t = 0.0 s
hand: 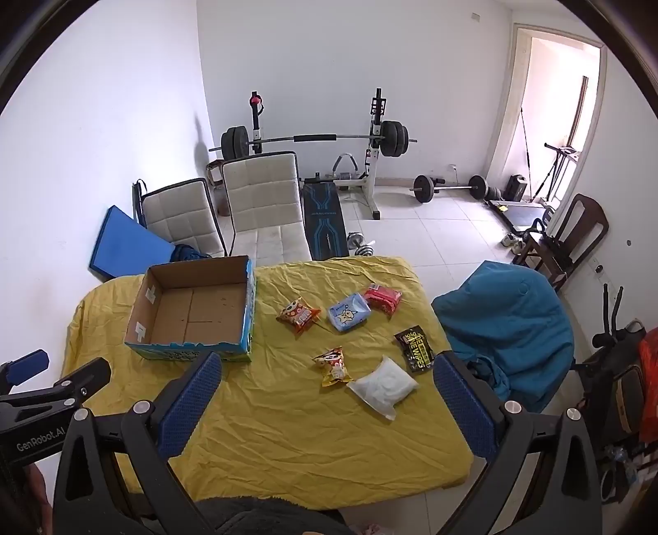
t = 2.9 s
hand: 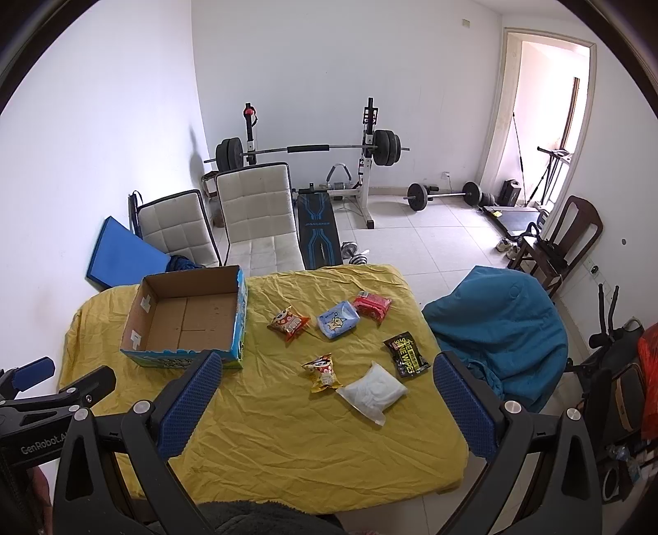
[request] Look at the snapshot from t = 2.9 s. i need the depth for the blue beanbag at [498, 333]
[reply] Maybe 60.2 cm.
